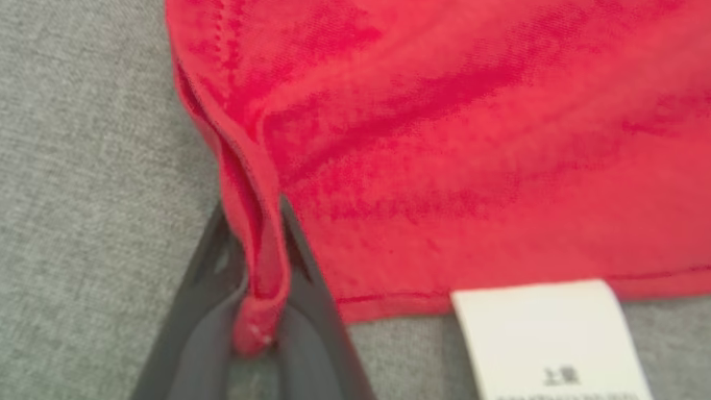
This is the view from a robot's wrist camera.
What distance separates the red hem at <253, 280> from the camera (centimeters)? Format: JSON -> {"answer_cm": 8.0}
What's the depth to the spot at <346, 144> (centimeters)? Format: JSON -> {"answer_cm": 10.6}
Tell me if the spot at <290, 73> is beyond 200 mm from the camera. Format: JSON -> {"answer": false}
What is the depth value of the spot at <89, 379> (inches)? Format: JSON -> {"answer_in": 3.0}
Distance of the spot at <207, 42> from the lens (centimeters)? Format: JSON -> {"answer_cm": 10.4}
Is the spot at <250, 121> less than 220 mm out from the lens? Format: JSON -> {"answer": true}
